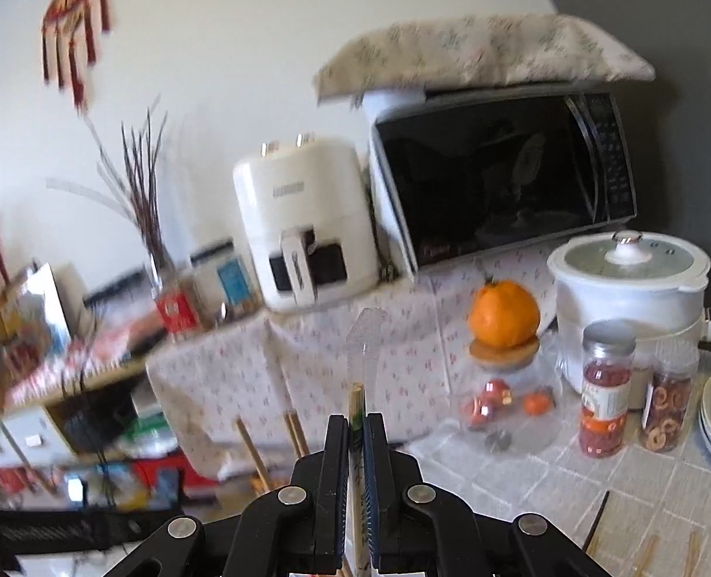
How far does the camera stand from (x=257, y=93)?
0.768 m

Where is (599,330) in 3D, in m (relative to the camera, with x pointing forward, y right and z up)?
(0.294, 0.242, -0.034)

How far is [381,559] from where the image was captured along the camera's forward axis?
2.27 inches

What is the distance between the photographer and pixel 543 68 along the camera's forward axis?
43.1 centimetres

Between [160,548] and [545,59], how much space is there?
2.172 ft

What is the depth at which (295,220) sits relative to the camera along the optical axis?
0.580m

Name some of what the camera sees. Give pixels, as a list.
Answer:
- chopstick (355, 512)

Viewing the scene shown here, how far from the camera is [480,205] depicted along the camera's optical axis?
0.523m

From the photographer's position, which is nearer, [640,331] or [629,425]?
[640,331]

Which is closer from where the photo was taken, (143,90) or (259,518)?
(259,518)

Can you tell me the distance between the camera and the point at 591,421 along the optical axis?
11.76 inches

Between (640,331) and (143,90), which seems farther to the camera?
(143,90)

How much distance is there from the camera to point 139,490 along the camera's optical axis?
806 mm

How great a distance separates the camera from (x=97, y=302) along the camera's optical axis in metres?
0.849

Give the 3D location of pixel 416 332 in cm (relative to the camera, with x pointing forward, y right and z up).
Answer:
(61.3, 10.7, -7.5)

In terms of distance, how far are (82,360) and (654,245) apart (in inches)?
46.24

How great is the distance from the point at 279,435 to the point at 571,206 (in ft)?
2.232

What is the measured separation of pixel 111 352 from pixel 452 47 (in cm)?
91.3
